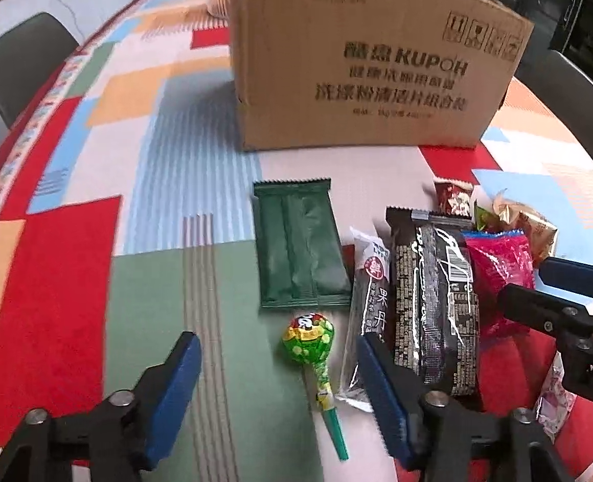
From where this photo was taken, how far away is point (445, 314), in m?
0.16
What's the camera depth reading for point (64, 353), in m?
0.14
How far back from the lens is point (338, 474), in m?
0.12
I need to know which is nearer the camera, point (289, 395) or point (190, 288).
point (289, 395)
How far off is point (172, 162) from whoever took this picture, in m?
0.23
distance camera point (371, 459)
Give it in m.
0.13
